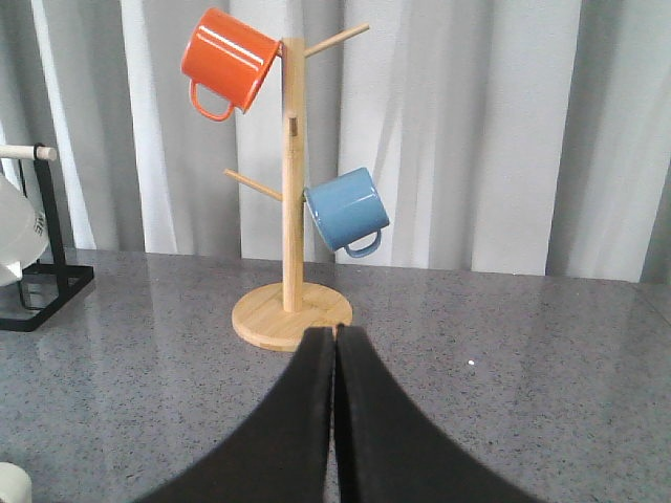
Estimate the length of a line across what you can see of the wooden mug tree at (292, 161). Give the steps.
Physical span ≈ 29.3 cm
Edge pixels: (282, 350), (300, 38)
Apparent span = √((300 − 282)² + (350 − 38)²) = 313 px
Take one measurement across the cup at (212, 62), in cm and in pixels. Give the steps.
Physical span ≈ 6.8 cm
Edge pixels: (185, 49), (259, 87)
Apparent span = √((259 − 185)² + (87 − 49)²) = 83 px
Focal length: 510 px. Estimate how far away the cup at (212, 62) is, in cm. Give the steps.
Distance from the camera = focal length × physical span ÷ apparent span = 510 × 6.8 ÷ 83 = 41.8 cm
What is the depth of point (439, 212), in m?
0.672
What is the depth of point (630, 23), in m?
0.556
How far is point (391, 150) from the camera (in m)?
0.634
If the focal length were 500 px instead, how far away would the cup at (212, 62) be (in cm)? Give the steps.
Distance from the camera = focal length × physical span ÷ apparent span = 500 × 6.8 ÷ 83 = 41.0 cm
